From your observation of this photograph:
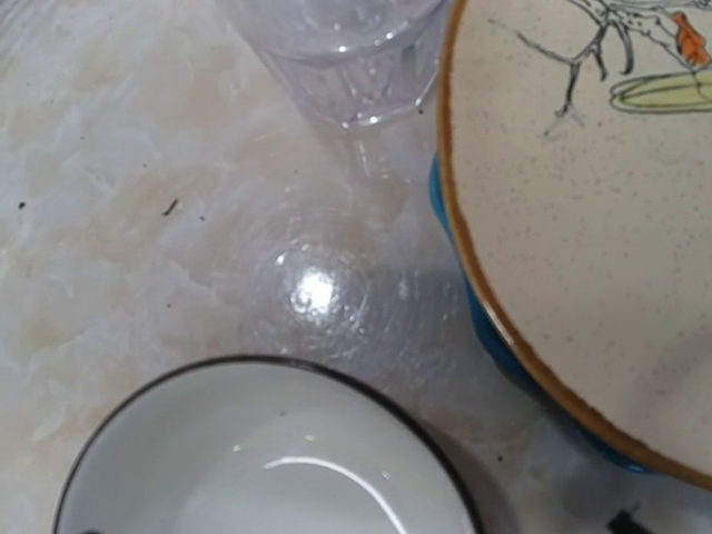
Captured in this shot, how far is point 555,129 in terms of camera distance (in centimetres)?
14.6

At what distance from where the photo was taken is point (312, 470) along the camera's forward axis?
0.185 m

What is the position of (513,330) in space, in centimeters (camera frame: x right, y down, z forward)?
(3.6, 1.4, 12.2)

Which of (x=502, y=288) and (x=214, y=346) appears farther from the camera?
(x=214, y=346)

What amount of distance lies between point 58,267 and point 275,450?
117mm

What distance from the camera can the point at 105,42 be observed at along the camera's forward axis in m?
0.243

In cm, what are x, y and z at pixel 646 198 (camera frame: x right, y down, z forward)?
(7.7, -1.8, 13.6)

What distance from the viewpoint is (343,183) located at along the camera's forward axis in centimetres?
20.7

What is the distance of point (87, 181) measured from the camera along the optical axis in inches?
8.88

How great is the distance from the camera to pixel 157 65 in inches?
9.20

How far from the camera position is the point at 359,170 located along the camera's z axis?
206 millimetres

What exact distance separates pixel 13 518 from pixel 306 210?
0.171 meters

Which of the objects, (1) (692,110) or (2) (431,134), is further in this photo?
(2) (431,134)

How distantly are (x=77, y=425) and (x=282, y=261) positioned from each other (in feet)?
0.335

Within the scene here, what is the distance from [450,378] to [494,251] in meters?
0.067

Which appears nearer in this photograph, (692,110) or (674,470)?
(674,470)

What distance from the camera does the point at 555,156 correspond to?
144 millimetres

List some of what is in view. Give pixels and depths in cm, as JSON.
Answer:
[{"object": "bird plate", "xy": [590, 223], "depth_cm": 13.7}]
